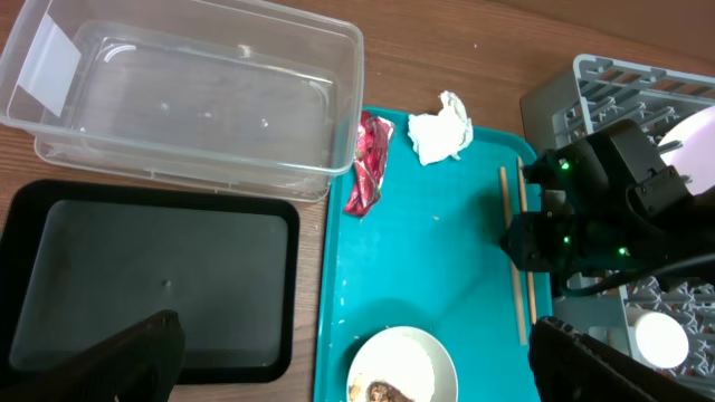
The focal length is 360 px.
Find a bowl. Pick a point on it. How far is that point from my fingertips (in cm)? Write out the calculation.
Where the fingertips would meet: at (354, 330), depth ≈ 9.5 cm
Bowl: at (400, 342), depth ≈ 41.0 cm
Ahead = object depth - fingertip depth = 41.0 - 9.5 = 31.5 cm
Right of the fingertips ≈ 4.9 cm
Down from the fingertips ≈ 12.5 cm
Straight-line distance = sqrt(ahead^2 + right^2 + down^2) = sqrt(31.5^2 + 4.9^2 + 12.5^2) = 34.2 cm
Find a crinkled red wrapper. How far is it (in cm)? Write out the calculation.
Pixel: (375, 130)
Edges: (359, 216), (378, 117)
Size in the image = sqrt((378 - 359)^2 + (216 - 117)^2) = 101 px
Real size ≈ 12.9 cm
Depth = focal length * real size / size in the image = 360 * 12.9 / 101 = 46.0 cm
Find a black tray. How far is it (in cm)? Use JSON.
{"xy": [130, 251], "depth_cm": 38.2}
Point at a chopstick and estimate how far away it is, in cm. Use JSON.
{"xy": [503, 171], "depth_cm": 52.3}
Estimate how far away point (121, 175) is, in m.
0.396
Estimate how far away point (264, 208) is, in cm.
42.2
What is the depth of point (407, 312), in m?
0.435
